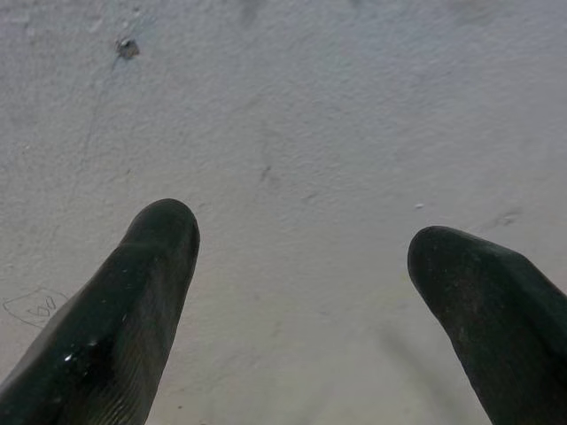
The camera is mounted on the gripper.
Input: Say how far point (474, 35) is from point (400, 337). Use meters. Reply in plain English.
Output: The vector from point (474, 35) to point (400, 337) has a length of 0.230 meters.
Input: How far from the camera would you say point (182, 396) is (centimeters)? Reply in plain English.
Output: The range from the camera to point (182, 396) is 27.5 centimeters.
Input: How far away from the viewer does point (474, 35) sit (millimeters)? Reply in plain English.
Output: From the lens, point (474, 35) is about 169 millimeters away.
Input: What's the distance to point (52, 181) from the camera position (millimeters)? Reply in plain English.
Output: Point (52, 181) has a depth from the camera of 159 millimeters.
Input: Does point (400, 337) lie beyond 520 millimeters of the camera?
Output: no
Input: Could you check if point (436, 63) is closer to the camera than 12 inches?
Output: yes
